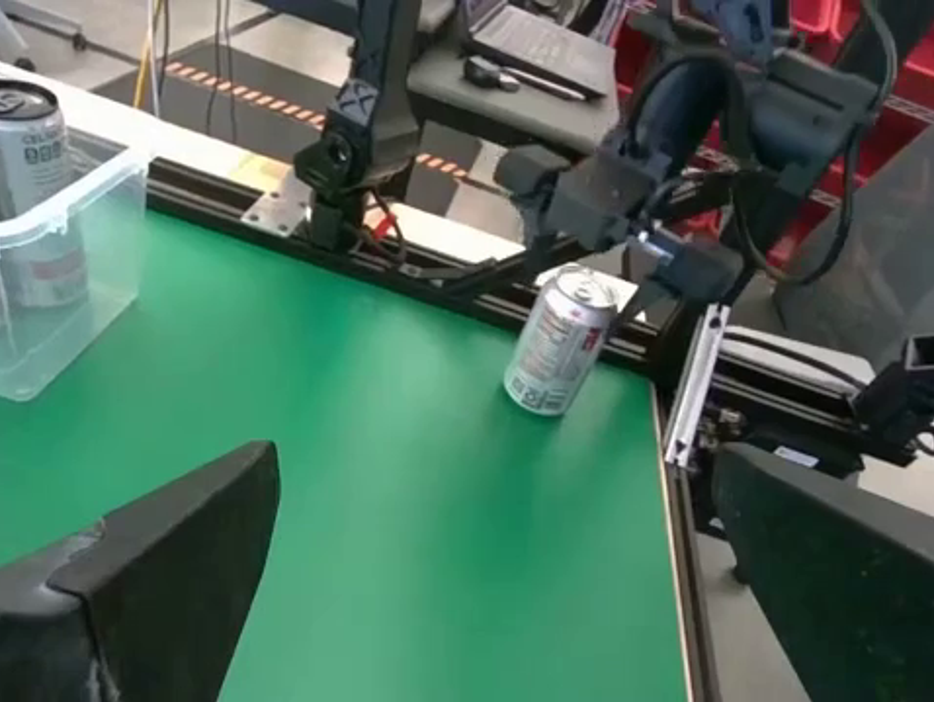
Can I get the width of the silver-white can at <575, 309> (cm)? Roughly 6.2 centimeters
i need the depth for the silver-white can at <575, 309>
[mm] Roughly 497 millimeters
